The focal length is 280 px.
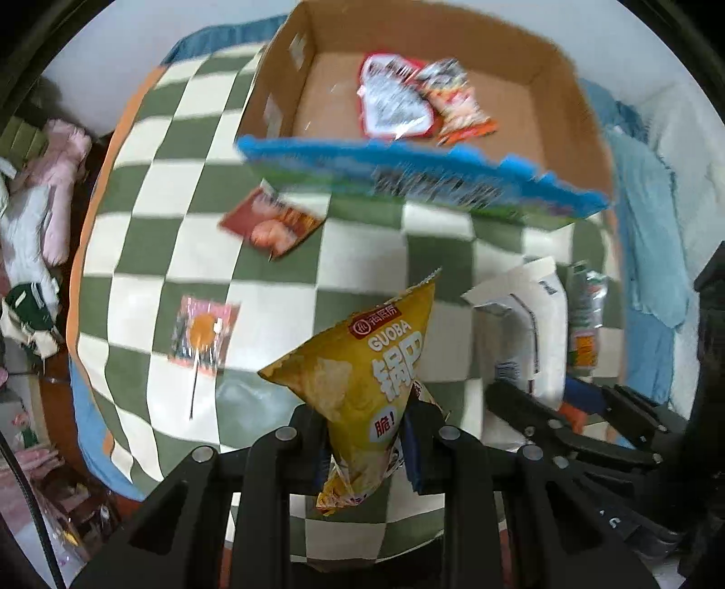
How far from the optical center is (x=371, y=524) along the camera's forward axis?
0.648 feet

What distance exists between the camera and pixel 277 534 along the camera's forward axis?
0.04 meters

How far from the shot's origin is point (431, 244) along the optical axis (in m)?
0.25

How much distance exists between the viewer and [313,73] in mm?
247

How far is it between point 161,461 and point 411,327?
0.27 m

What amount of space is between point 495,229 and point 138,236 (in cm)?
38.3

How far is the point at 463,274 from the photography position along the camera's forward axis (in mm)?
253

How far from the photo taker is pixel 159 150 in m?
0.23

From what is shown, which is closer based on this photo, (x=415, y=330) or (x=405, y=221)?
(x=415, y=330)

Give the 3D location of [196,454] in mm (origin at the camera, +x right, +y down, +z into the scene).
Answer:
(-49, 43, 62)

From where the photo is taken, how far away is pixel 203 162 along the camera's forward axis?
0.785 feet

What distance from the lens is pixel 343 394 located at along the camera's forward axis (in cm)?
8.0

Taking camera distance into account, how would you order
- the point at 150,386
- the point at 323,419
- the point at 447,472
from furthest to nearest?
the point at 150,386
the point at 323,419
the point at 447,472

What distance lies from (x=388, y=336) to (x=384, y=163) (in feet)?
0.46

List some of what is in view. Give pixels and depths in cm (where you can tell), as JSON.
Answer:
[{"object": "checked cloth", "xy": [281, 298], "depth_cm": 21.3}, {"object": "cardboard box", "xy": [566, 91]}]

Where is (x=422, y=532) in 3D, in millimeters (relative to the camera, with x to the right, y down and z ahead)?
(59, 230, 212)

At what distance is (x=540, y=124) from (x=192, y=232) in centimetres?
42.1
